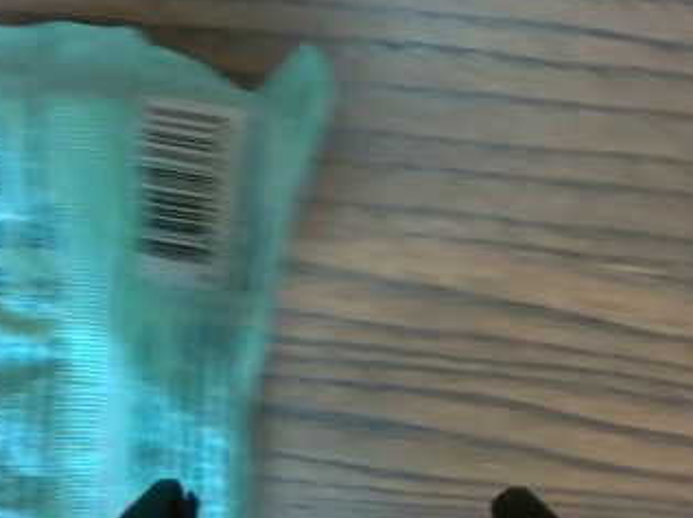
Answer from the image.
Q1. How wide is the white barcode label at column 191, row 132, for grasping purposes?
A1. 14 mm.

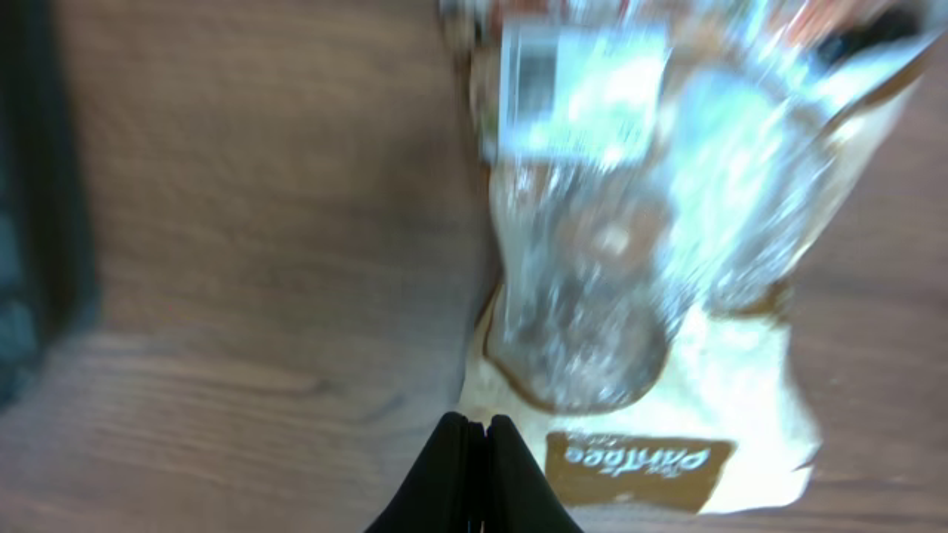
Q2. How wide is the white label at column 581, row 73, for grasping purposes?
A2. 49 mm.

